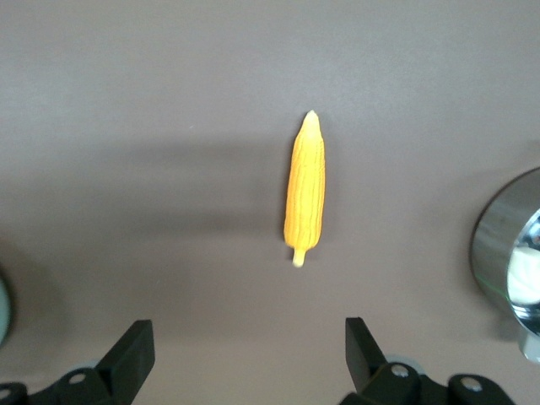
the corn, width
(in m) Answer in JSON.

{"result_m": 0.048}

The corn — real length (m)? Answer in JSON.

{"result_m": 0.210}

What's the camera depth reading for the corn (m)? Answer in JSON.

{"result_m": 0.414}

